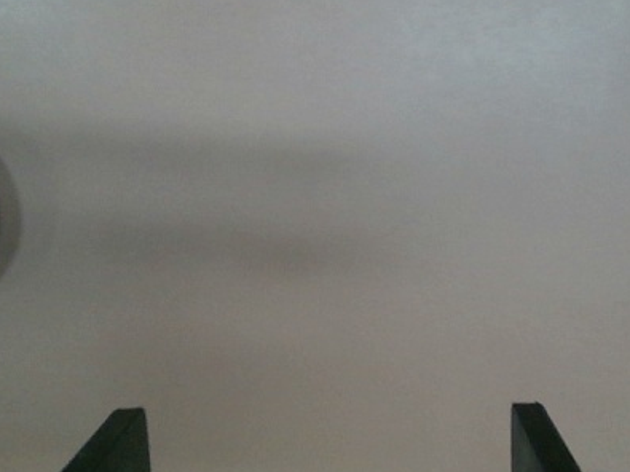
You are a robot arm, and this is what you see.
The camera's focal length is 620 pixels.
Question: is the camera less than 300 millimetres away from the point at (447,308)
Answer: no

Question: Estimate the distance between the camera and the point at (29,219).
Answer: 640 millimetres

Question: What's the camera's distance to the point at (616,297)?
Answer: 581 millimetres

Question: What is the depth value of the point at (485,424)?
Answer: 633 millimetres

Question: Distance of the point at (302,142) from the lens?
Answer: 582 millimetres

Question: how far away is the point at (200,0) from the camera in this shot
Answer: 561 millimetres

